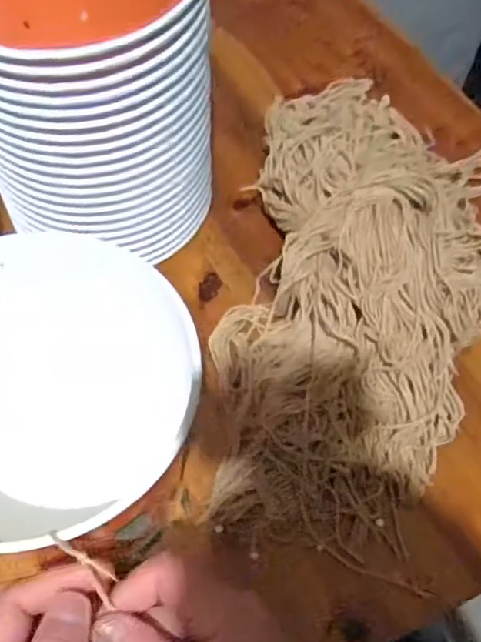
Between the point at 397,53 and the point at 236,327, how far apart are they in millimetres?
340

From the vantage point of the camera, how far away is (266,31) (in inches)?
25.81

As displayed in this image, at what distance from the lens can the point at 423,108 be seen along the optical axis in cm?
59.0

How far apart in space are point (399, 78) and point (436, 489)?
391 millimetres

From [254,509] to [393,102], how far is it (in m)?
0.40

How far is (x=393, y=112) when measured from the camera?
566 millimetres

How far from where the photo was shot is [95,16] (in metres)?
0.34

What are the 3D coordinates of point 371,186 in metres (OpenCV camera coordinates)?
(0.087, -0.081, 0.441)

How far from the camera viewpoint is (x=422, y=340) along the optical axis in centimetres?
40.0

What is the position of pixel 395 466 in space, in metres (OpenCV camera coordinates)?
(0.097, 0.096, 0.376)

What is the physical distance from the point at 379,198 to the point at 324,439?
166mm

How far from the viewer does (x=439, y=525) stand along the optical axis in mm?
367

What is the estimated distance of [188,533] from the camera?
367 mm

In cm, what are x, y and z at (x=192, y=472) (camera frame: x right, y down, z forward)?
(-3.2, 10.4, 38.7)

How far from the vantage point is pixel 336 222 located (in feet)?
1.42

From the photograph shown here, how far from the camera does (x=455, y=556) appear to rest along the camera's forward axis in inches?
13.97
